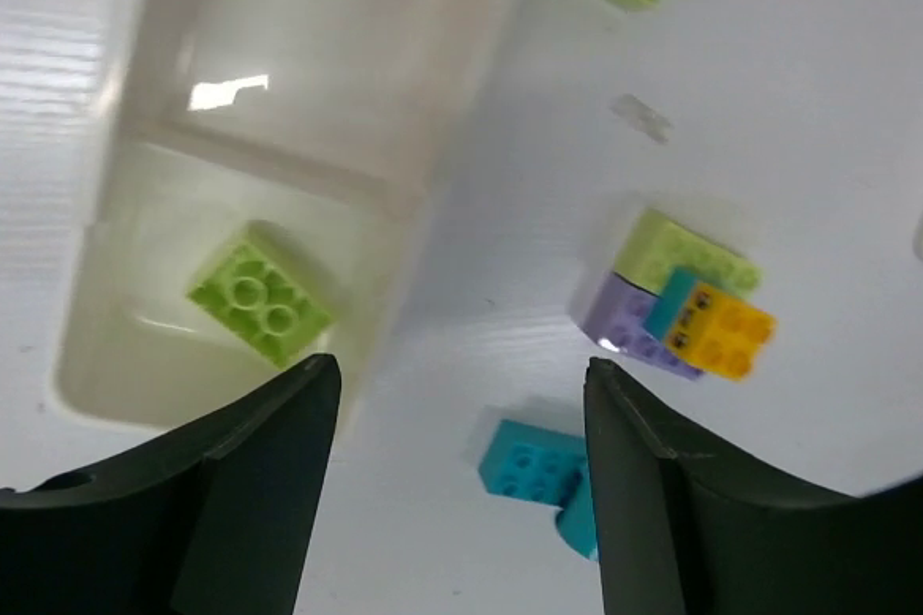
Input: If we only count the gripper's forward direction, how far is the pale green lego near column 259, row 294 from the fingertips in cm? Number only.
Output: 6.7
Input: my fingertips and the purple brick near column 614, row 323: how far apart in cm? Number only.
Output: 14.8
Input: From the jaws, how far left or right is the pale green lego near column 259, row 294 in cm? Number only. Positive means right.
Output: -7.6
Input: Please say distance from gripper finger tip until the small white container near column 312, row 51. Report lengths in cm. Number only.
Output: 14.1
